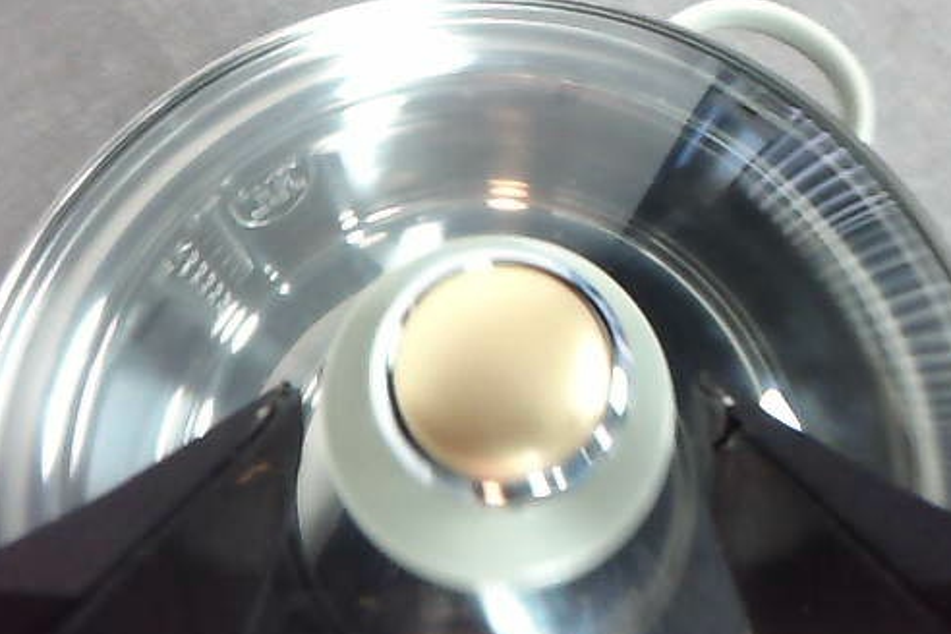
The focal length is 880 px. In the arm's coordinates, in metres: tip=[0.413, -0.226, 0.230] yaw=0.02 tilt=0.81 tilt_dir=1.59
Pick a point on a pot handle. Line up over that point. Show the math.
Pot handle: pixel (735, 12)
Spot straight below the gripper: (497, 434)
Offset right in the image ≈ 0.074 m
Offset up in the image ≈ 0.146 m
Image right, in the arm's axes = (cos(yaw), sin(yaw)) = (cos(0.02), sin(0.02)) = (1.000, 0.020)
Image up, in the arm's axes = (-sin(yaw), cos(yaw)) = (-0.020, 1.000)
Move = offset right * image right + offset up * image up = 0.074 * (1.000, 0.020) + 0.146 * (-0.020, 1.000) = (0.071, 0.147) m
Target = tip + move = (0.413, -0.226) + (0.071, 0.147) = (0.484, -0.079) m
Length of the move = sqrt(0.071^2 + 0.147^2) = 0.163 m
Lined up already (within 0.02 m)? 0.163 >= 0.02, so no
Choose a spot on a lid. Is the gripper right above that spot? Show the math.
Lid: pixel (455, 211)
Spot straight below the gripper: (497, 434)
Offset right in the image ≈ -0.014 m
Offset up in the image ≈ 0.099 m
Image right, in the arm's axes = (cos(yaw), sin(yaw)) = (cos(0.02), sin(0.02)) = (1.000, 0.020)
Image up, in the arm's axes = (-sin(yaw), cos(yaw)) = (-0.020, 1.000)
Move = offset right * image right + offset up * image up = -0.014 * (1.000, 0.020) + 0.099 * (-0.020, 1.000) = (-0.016, 0.099) m
Target = tip + move = (0.413, -0.226) + (-0.016, 0.099) = (0.397, -0.127) m
Length of the move = sqrt((-0.016)^2 + 0.099^2) = 0.100 m
Lined up (within 0.02 m)? 0.100 >= 0.02, so no
